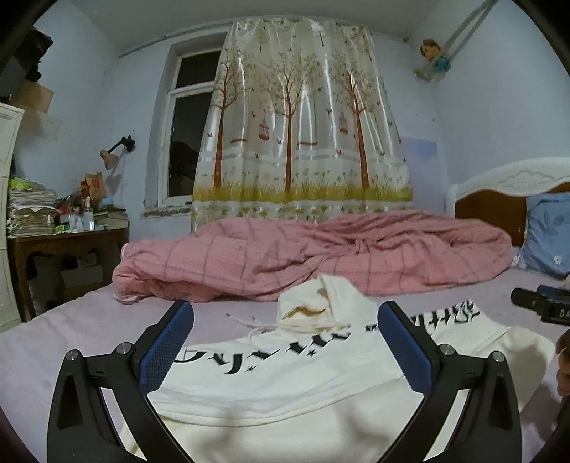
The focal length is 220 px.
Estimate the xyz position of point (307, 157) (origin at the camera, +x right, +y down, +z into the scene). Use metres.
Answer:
(0.139, -0.457, 1.197)

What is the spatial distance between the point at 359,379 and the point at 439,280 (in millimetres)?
507

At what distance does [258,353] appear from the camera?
32.7 cm

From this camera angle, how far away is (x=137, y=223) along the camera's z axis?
1285 mm

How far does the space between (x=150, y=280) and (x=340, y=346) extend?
55.4 centimetres

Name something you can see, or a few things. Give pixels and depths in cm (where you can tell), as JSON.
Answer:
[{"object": "tree-print curtain", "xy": [299, 124], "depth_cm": 120.2}, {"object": "lilac bed sheet", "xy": [78, 327]}, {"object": "cream hoodie", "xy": [285, 377], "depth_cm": 27.6}, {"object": "crumpled pink checked quilt", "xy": [314, 259], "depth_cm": 72.0}, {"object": "cluttered wooden side table", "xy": [67, 242]}]

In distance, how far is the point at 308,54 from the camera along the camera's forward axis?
113.3 cm

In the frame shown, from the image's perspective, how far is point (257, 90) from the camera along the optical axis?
1172 mm

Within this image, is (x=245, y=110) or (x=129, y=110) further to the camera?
(x=129, y=110)

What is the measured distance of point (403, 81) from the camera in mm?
1249

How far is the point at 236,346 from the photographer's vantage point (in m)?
0.355

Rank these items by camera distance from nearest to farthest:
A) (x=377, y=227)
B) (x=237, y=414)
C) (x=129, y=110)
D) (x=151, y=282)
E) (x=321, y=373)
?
(x=237, y=414), (x=321, y=373), (x=151, y=282), (x=377, y=227), (x=129, y=110)

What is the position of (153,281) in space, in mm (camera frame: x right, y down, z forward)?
(-393, 134, 570)

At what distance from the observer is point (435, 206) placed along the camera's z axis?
1.304m

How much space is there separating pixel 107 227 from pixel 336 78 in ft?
5.710

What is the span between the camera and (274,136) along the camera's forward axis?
4.186 ft

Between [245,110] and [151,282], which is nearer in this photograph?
[151,282]

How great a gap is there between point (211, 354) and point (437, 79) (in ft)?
7.384
